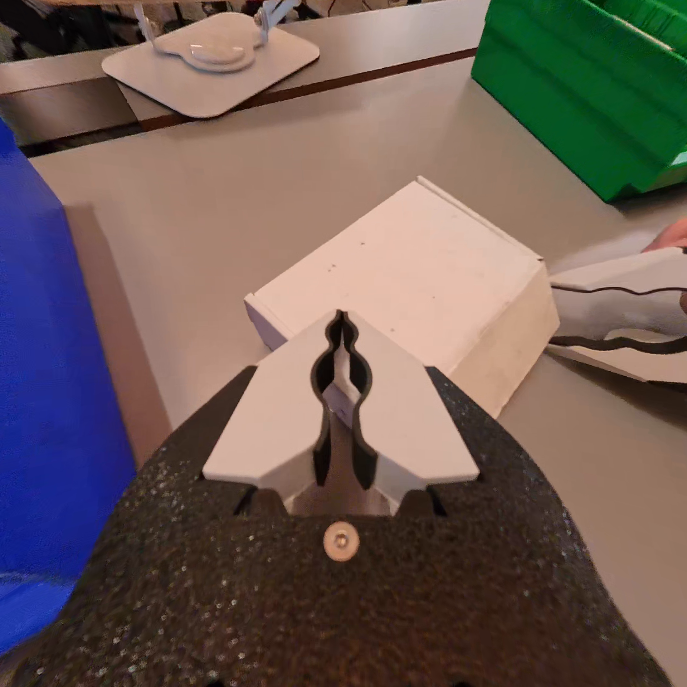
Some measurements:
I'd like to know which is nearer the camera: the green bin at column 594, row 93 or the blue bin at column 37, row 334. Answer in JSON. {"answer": "blue bin"}
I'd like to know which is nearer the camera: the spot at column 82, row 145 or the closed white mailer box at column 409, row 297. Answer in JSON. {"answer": "closed white mailer box at column 409, row 297"}
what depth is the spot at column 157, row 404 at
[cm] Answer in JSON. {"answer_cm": 17.8}
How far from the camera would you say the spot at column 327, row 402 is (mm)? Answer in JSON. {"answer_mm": 177}
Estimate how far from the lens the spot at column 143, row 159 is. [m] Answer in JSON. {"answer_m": 0.271}
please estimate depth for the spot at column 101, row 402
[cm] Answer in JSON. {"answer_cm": 15.3}
